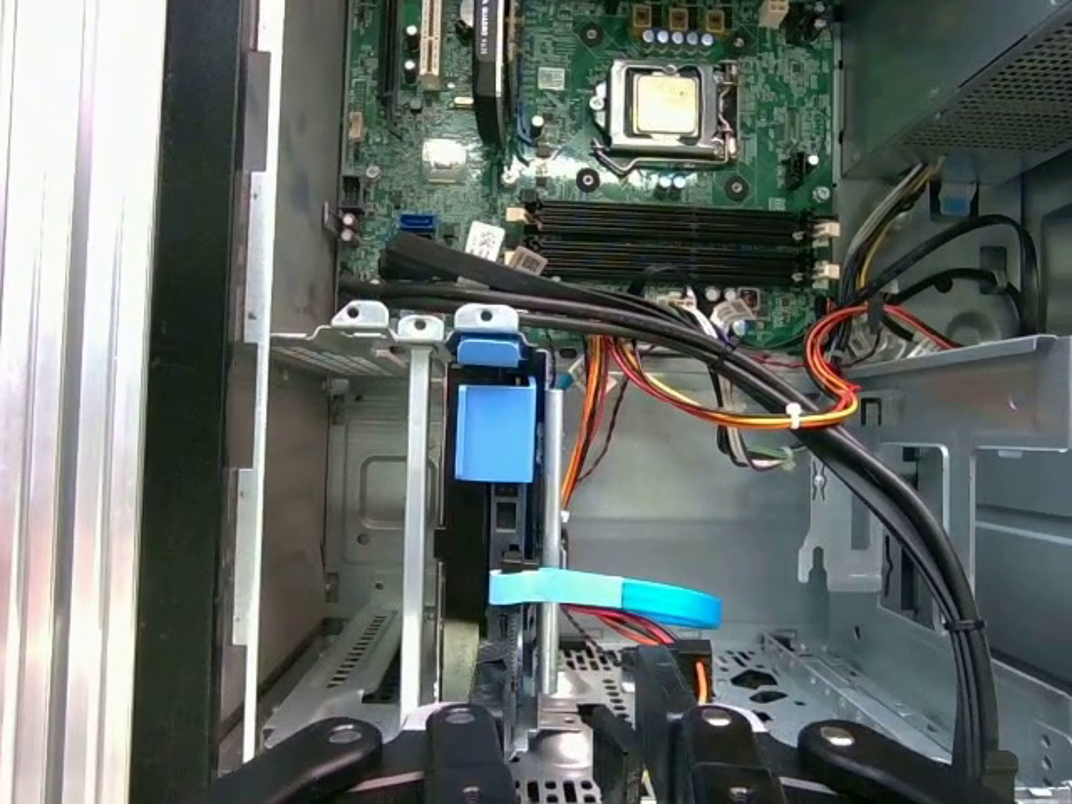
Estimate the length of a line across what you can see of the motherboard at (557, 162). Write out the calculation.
Actual size ≈ 24.5 cm
Endpoints: (343, 152), (833, 176)
Size in the image = √((833 − 343)² + (176 − 152)²) = 491 px
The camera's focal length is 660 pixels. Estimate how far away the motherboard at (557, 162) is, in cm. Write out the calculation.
Distance = focal length × actual size / size in the image = 660 × 24.5 / 491 = 32.9 cm
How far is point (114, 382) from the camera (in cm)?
33.0
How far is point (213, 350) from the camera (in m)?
0.16
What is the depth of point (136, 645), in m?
0.16
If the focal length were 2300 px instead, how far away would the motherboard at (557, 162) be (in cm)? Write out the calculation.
Distance = focal length × actual size / size in the image = 2300 × 24.5 / 491 = 114.8 cm
